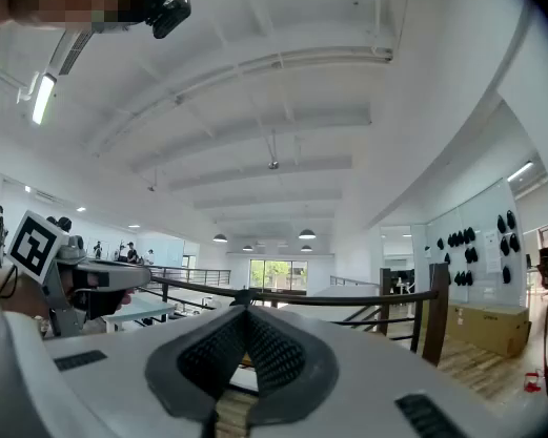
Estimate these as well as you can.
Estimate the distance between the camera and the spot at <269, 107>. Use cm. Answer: About 232 cm.
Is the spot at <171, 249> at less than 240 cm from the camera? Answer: No.
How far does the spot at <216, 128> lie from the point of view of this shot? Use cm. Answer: About 265 cm.
